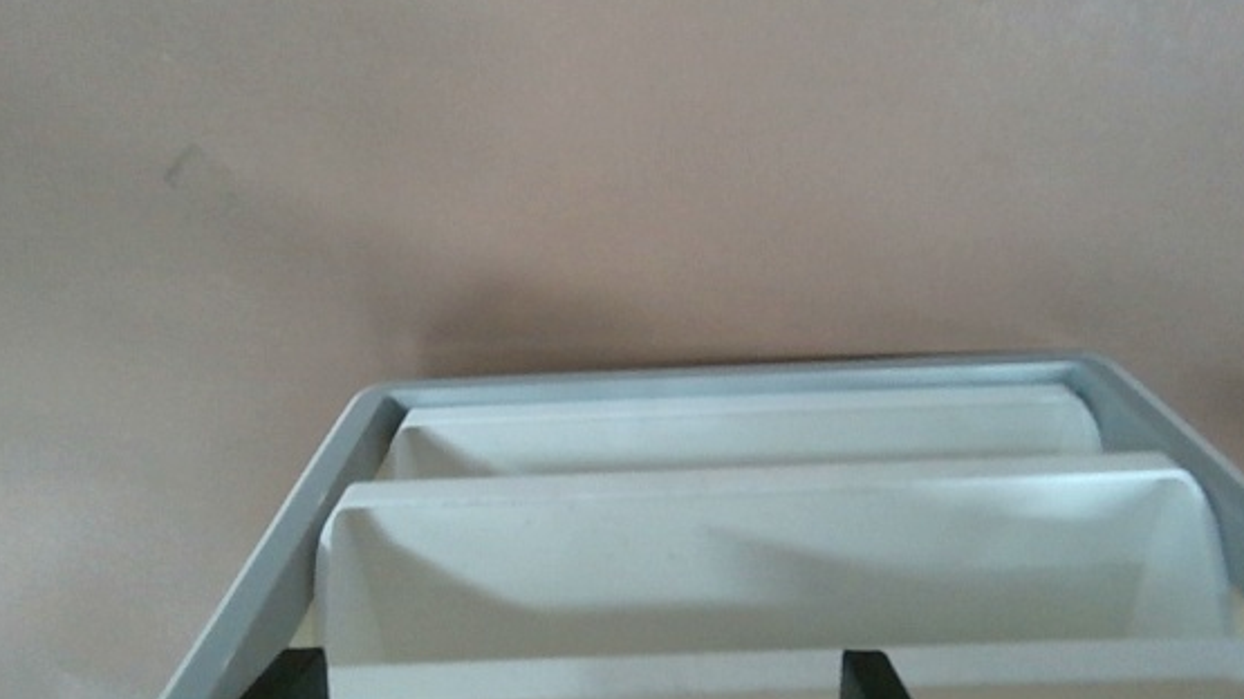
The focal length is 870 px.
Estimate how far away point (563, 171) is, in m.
0.309
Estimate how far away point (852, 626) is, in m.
0.279
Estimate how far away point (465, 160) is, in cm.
30.9
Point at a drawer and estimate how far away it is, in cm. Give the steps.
Location: (758, 567)
Edges: (316, 576), (1218, 542)
Apparent size = √((1218 - 316)² + (576 - 542)²) = 903 px
Real size ≈ 25.3 cm
Depth = focal length · real size / apparent size = 870 · 25.3 / 903 = 24.4 cm
